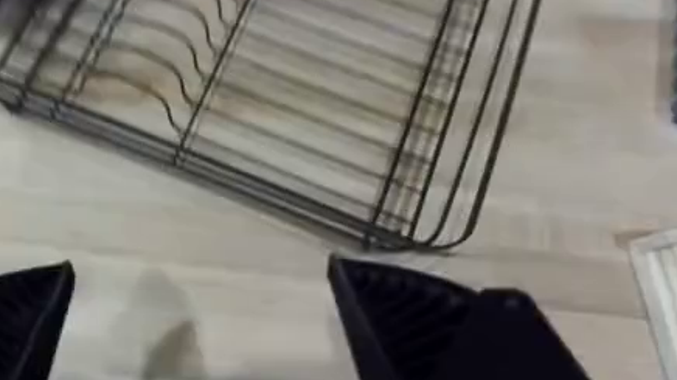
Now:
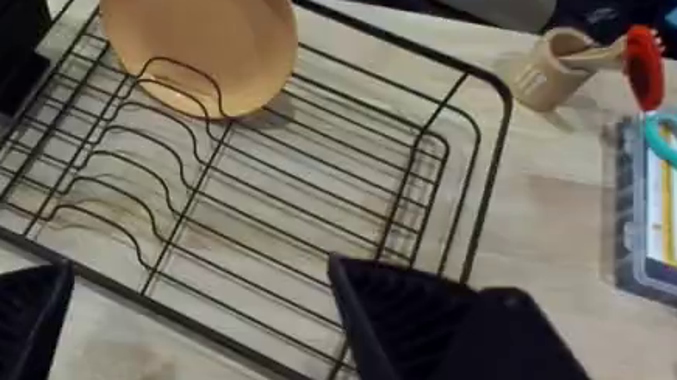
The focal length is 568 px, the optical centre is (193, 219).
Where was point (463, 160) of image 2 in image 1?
[504, 2]
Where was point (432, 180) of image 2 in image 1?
[471, 26]
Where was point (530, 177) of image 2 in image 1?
[578, 15]
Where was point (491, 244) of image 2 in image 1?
[533, 87]
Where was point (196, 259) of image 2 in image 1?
[230, 121]
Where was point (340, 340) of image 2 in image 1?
[378, 190]
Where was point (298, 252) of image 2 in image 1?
[334, 108]
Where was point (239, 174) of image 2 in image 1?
[268, 33]
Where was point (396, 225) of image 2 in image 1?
[433, 76]
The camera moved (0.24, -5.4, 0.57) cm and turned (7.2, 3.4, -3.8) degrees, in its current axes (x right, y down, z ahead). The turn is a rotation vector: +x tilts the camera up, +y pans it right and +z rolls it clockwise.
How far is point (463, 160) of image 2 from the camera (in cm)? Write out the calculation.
Match in image 1: (504, 2)
Lens distortion: small
With the camera's turn undone = (504, 2) rotated by (-7.2, -3.4, 3.8) degrees = (462, 104)
Shift in y = 104 - 160 = -56 px
Pixels from centre = 104 - 219 = -115 px
Depth = (focal length · move down - pixels from centre · move ahead) / shift = (568 · (-5.4) - (-115) · 0.57) / (-56) = (-3067.2 - (-65.55)) / (-56) = -3001.65 / (-56) = 53.6 cm
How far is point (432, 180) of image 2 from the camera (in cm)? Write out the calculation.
Match in image 1: (471, 26)
Lens distortion: small
With the camera's turn undone = (471, 26) rotated by (-7.2, -3.4, 3.8) degrees = (432, 123)
Shift in y = 123 - 180 = -57 px
Pixels from centre = 123 - 219 = -96 px
Depth = (focal length · move down - pixels from centre · move ahead) / shift = (568 · (-5.4) - (-96) · 0.57) / (-57) = (-3067.2 - (-54.72)) / (-57) = -3012.48 / (-57) = 52.9 cm
